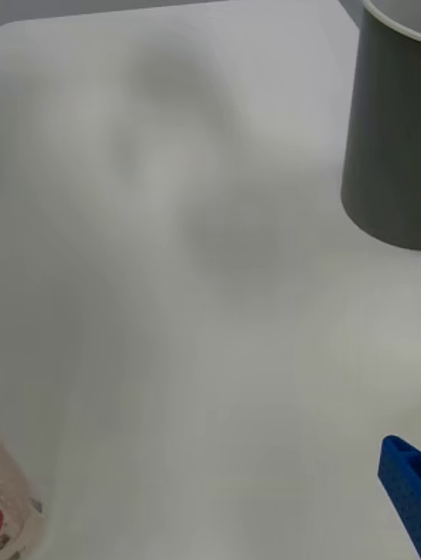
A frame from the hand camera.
Q: Which of these is closer to the viewer: the point at (163, 309) or the point at (182, 52)?
A: the point at (163, 309)
Q: If you stretched a string from the point at (101, 351) straight to the point at (133, 58), how long would it be?
A: 0.553m
Q: how far away is the point at (317, 89) from the camera in this shot
A: 0.816m
Q: Can you measure the point at (163, 309) to the point at (182, 52)?
A: 0.520m
Q: So how far away from us is the point at (129, 378) in this picture?
A: 0.496m
Q: Let me know whether the point at (321, 191) is farther from the camera than 1m.
A: no
Q: Pick the farther one: the point at (101, 351) or the point at (133, 58).
A: the point at (133, 58)
